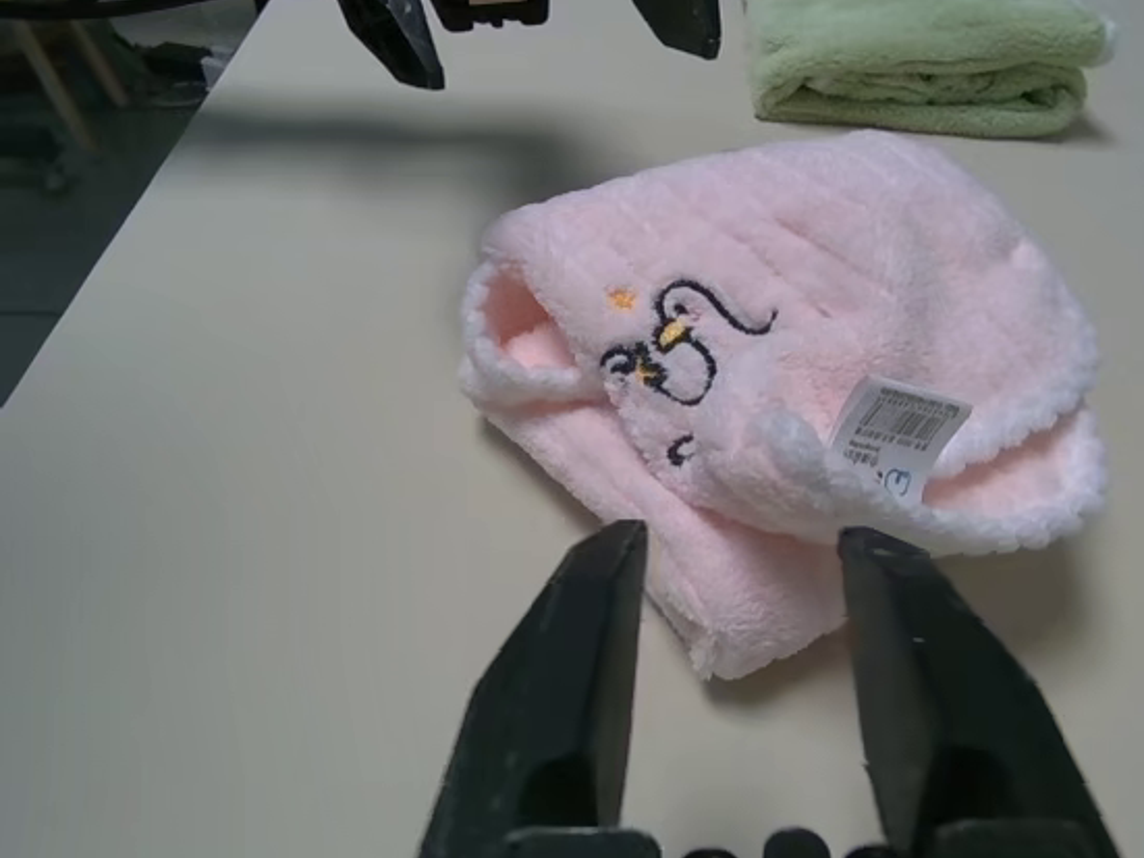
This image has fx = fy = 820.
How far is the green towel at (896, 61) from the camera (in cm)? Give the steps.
True size: about 16.9 cm
Edge pixels: (752, 61), (1099, 61)
Size in pixels = 1099 - 752 = 347 px
Distance from the camera = focal length * true size / size in pixels = 820 * 16.9 / 347 = 39.9 cm
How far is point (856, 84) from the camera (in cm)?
39.9
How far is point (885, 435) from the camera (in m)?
0.180
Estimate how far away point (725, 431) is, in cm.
18.0
